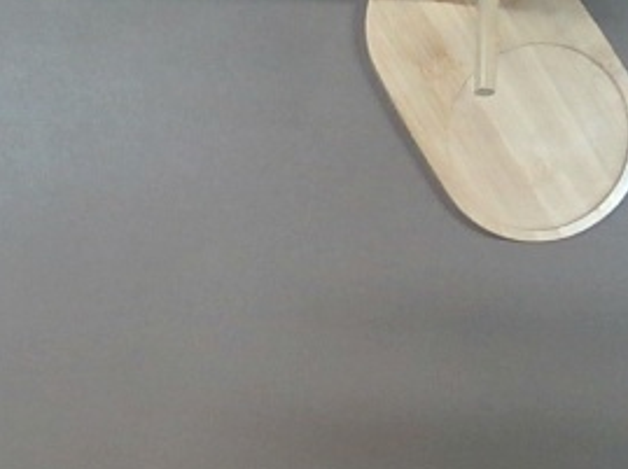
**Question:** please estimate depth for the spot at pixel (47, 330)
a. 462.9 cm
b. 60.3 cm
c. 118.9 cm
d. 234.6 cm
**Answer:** b

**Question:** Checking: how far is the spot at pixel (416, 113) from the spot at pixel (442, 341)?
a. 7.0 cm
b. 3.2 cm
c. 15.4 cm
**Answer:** c

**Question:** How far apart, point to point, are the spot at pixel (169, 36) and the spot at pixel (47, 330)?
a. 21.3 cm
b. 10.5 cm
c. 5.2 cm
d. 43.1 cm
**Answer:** a

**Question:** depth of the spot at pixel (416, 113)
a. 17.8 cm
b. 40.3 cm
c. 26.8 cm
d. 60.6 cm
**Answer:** d

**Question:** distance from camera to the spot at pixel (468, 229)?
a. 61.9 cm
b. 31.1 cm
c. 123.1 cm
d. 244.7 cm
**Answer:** a

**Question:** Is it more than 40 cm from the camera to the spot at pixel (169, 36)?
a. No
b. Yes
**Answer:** b

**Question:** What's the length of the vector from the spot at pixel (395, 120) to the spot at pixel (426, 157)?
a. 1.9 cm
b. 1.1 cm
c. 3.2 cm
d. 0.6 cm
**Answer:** c

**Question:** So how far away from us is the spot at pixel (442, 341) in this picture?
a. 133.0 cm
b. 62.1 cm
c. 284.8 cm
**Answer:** b

